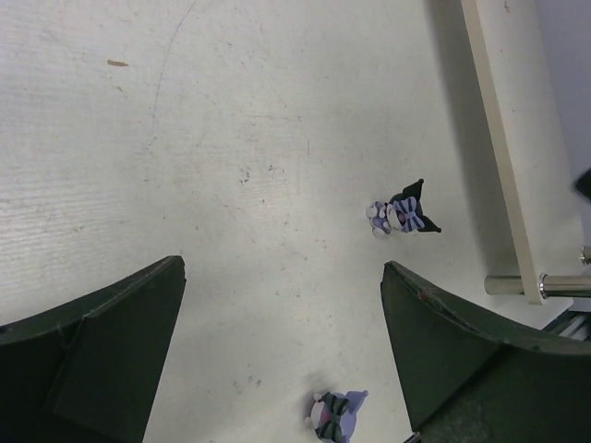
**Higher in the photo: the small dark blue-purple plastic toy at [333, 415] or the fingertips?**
the fingertips

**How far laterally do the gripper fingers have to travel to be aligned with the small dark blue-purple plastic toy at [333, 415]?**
34mm to the right

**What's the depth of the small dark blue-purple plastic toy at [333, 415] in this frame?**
approximately 256mm

